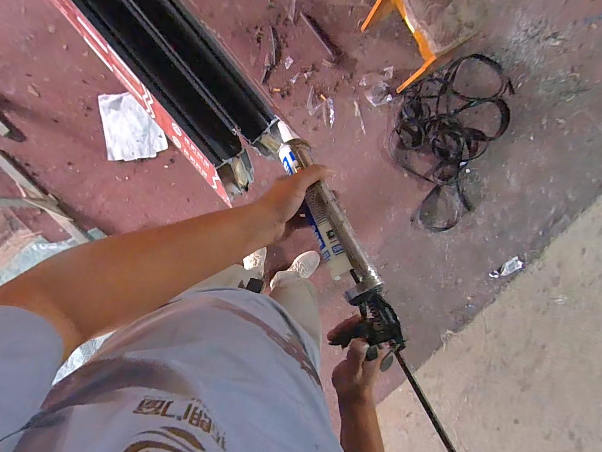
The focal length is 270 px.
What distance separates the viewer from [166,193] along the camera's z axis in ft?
4.343

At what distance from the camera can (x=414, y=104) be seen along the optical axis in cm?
140.6

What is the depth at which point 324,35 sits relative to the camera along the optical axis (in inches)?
52.78

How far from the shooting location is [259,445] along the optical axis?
205 millimetres

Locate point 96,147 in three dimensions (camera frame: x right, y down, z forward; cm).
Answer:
(-94.6, -36.2, 126.5)

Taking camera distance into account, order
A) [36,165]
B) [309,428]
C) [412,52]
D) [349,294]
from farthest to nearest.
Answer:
[412,52]
[36,165]
[349,294]
[309,428]

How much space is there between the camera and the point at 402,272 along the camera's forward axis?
56.98 inches

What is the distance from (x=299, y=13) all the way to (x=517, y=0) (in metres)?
1.139

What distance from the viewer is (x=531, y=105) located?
1.435 metres

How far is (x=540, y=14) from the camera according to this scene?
142.9 centimetres

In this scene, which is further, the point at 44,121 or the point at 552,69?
the point at 552,69

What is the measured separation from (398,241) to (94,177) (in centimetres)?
151.0

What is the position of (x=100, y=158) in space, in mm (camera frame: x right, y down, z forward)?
(-926, -310, 1265)

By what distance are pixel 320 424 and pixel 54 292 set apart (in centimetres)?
28.1

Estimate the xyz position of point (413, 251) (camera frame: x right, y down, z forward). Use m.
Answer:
(0.594, 0.133, 1.443)

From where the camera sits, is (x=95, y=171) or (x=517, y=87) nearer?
(x=95, y=171)

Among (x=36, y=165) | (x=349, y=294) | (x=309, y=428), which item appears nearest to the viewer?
(x=309, y=428)

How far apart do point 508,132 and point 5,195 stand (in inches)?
96.59

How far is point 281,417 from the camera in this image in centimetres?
24.4

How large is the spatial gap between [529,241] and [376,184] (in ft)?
2.916

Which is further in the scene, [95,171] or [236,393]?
[95,171]

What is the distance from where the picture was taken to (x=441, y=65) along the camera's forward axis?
1372mm

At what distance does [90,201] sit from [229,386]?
1.406 m
